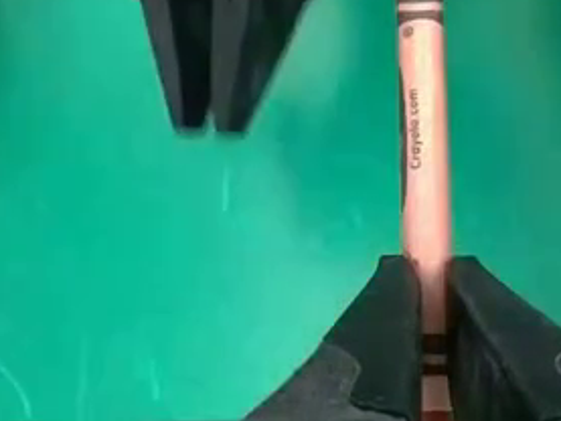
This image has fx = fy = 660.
[request] how far away is the spot at pixel 154,171 from the camera in this shot
(in inches) No need to be exact. Leave out the unit.
[reply] 12
[request] depth from camera for the orange crayon at 420,112
(in inches) No need to be exact. Leave out the unit.
[reply] 4
[request] Distance, the spot at pixel 154,171 to the orange crayon at 420,112 in inches? No need to be exact. Leave out the unit.
[reply] 8
[request] What's the 3D distance the spot at pixel 430,369 to the spot at pixel 268,110 in inches? No need to be exact. Leave out the unit.
[reply] 8
[request] Now determine: the spot at pixel 430,369 or the spot at pixel 268,110, which is farther from the camera?
[reply] spot at pixel 268,110
[request] From this vantage point, how far off is the spot at pixel 148,215 in inches? No need to be exact. Leave out the unit.
[reply] 11
[request] Distance of the spot at pixel 233,375 from camera < 5 in?
[reply] No
